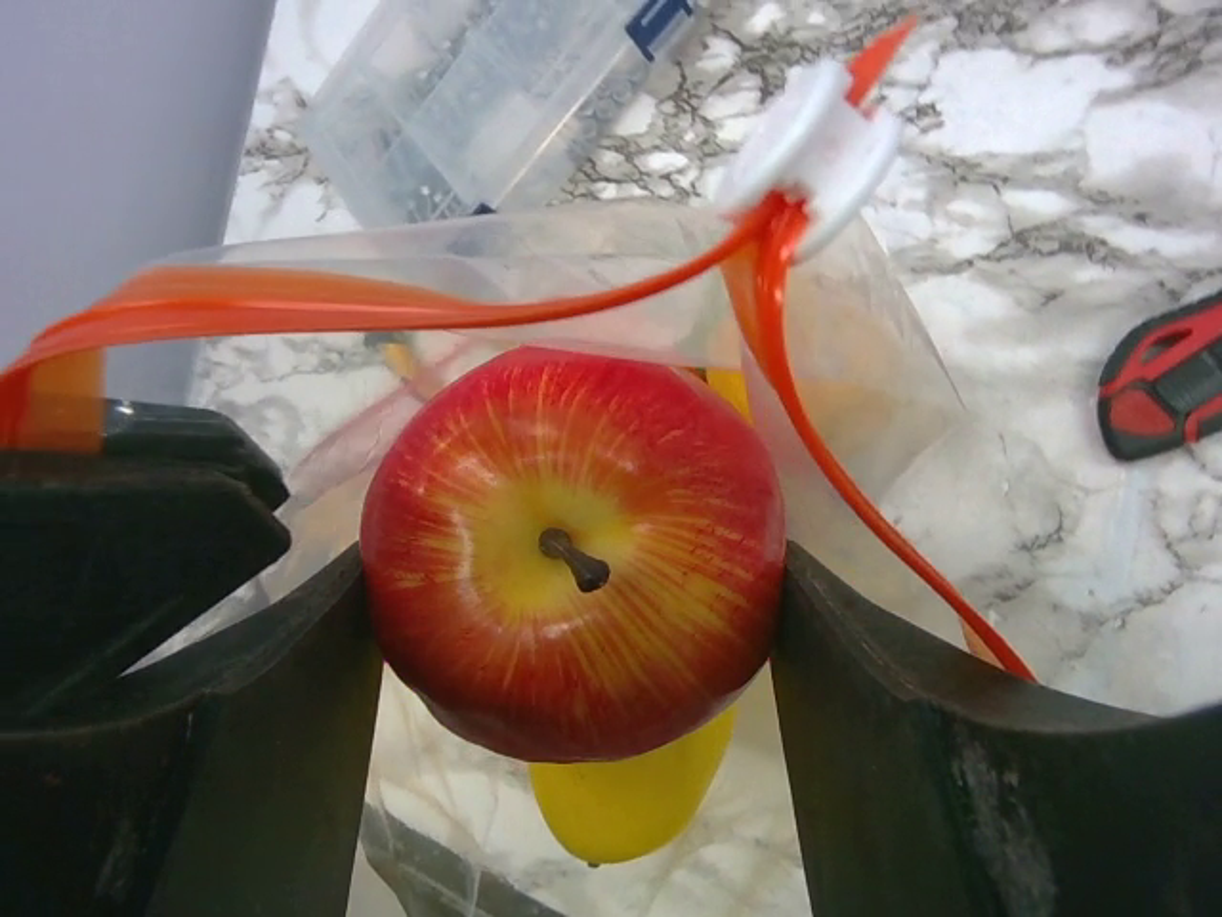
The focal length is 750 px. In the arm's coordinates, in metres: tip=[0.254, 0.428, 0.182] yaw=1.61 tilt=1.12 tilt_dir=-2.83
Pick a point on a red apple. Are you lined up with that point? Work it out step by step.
Red apple: pixel (575, 516)
Where the gripper would land, going straight down: (585, 561)
Offset right in the image ≈ 0.016 m
Offset up in the image ≈ 0.005 m
Image right, in the arm's axes = (cos(yaw), sin(yaw)) = (cos(1.61), sin(1.61)) = (-0.039, 0.999)
Image up, in the arm's axes = (-sin(yaw), cos(yaw)) = (-0.999, -0.039)
Move = offset right × image right + offset up × image up = 0.016 × (-0.039, 0.999) + 0.005 × (-0.999, -0.039) = (-0.006, 0.016) m
New position = tip + move = (0.254, 0.428) + (-0.006, 0.016) = (0.248, 0.444) m
Length of the move = √((-0.006)² + 0.016²) = 0.017 m
Lined up (within 0.02 m)? 0.017 < 0.02, so yes
